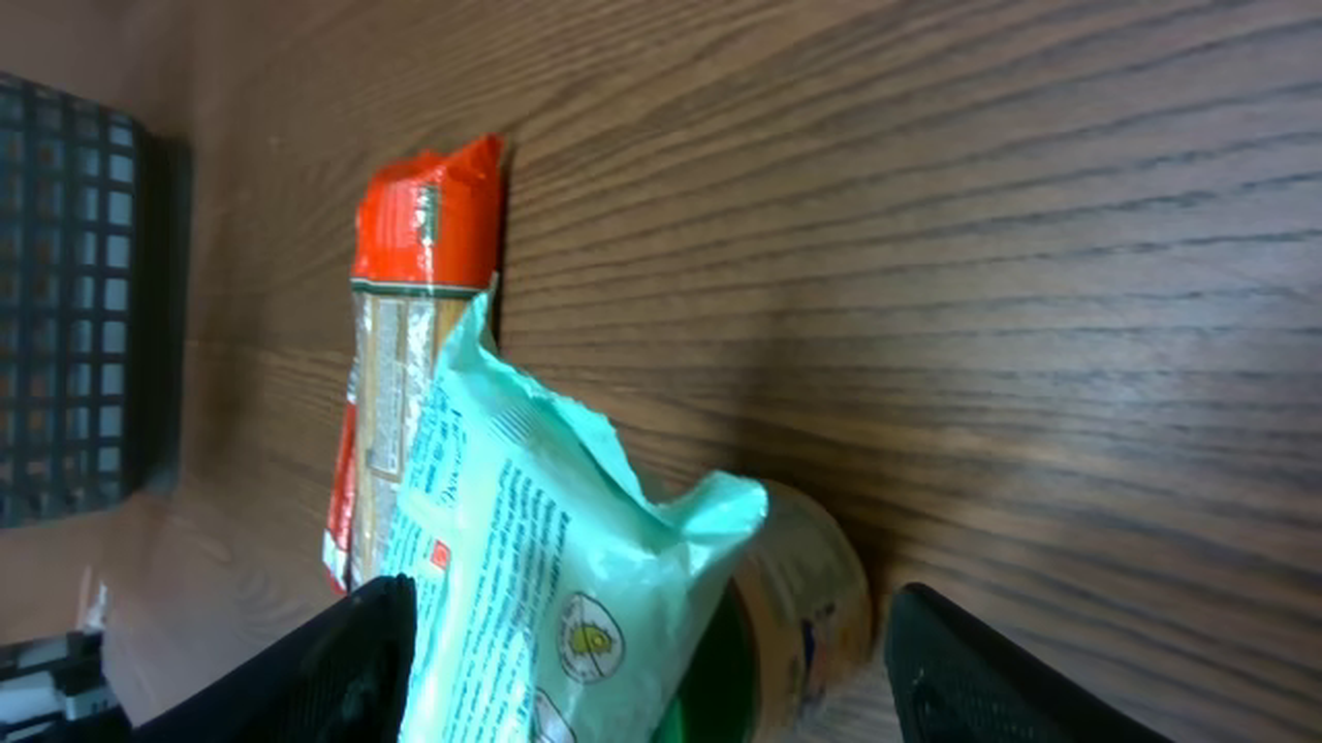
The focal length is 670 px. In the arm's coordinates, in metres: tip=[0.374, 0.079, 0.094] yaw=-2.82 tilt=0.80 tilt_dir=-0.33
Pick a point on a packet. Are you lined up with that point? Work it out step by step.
Packet: at (571, 574)
Going straight down, the gripper lands at: (653, 614)
Error right in the picture ≈ -0.010 m
Error up in the picture ≈ 0.005 m
Picture right, in the arm's axes = (cos(yaw), sin(yaw)) = (cos(-2.82), sin(-2.82)) = (-0.949, -0.316)
Picture up, in the arm's axes = (-sin(yaw), cos(yaw)) = (0.316, -0.949)
Move = error right * picture right + error up * picture up = -0.010 * (-0.949, -0.316) + 0.005 * (0.316, -0.949) = (0.011, -0.002) m
Target = tip + move = (0.374, 0.079) + (0.011, -0.002) = (0.385, 0.077) m
Length of the move = sqrt(0.011^2 + (-0.002)^2) = 0.011 m
Lined up (within 0.02 m)? 0.011 < 0.02, so yes
